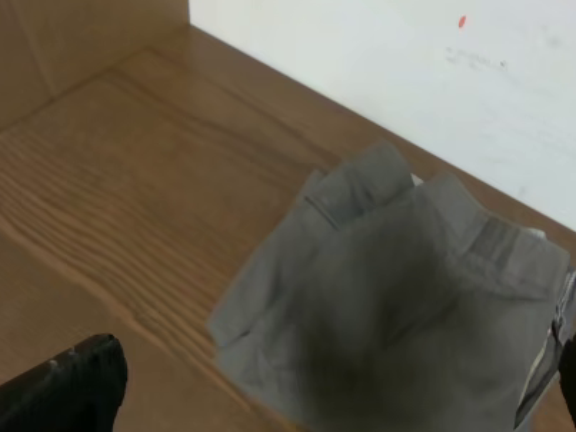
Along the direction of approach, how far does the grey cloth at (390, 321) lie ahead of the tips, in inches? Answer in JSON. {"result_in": 8.8}
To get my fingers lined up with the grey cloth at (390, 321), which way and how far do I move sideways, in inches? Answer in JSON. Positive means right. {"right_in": 1.5}
